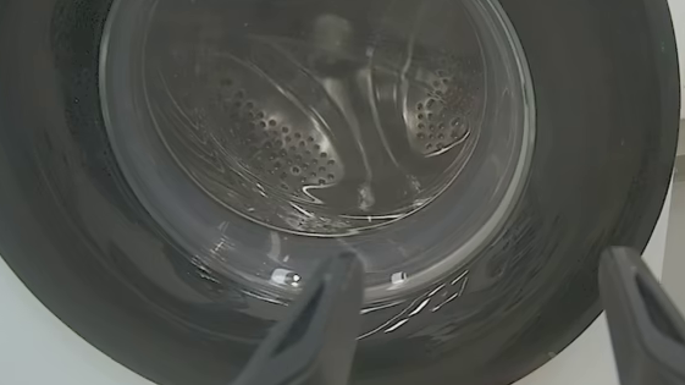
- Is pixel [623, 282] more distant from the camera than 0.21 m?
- no
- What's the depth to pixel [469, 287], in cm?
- about 49.4 cm
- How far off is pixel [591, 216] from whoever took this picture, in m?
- about 0.426 m
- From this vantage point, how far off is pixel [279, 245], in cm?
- about 56.0 cm
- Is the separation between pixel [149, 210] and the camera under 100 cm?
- yes
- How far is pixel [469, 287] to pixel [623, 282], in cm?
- about 41.8 cm
